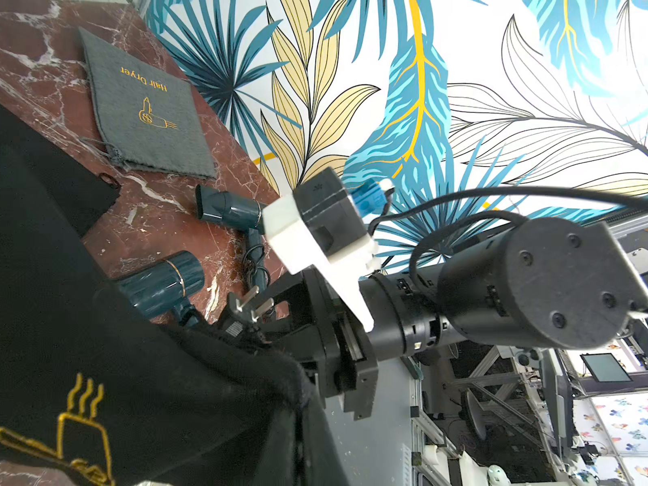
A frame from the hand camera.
**Question:** Depth estimate for pixel x=106, y=96, please. [metres]
**Answer:** Pixel x=106, y=96 sits about 0.424 m away.

**Question:** Depth to pixel x=280, y=452, please. [metres]
**Answer:** The camera is 0.065 m from pixel x=280, y=452.

**Question:** Does the camera see pixel x=557, y=303 from a shorter distance than pixel x=234, y=210?
**Answer:** yes

**Question:** Figure out the depth difference between pixel x=360, y=177 and the closer pixel x=504, y=334
[metres]
**Answer:** Around 0.584 m, I think.

